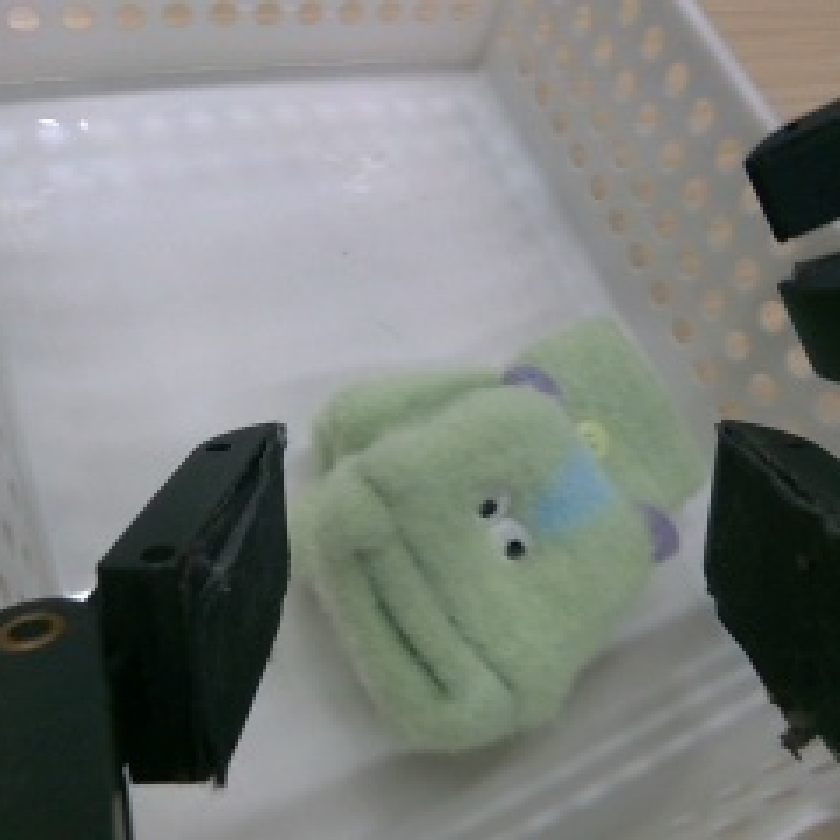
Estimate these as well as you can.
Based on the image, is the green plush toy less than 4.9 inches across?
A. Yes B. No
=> A
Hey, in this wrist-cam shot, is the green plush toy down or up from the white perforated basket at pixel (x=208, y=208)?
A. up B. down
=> B
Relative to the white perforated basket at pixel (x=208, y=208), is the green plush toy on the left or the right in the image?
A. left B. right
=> B
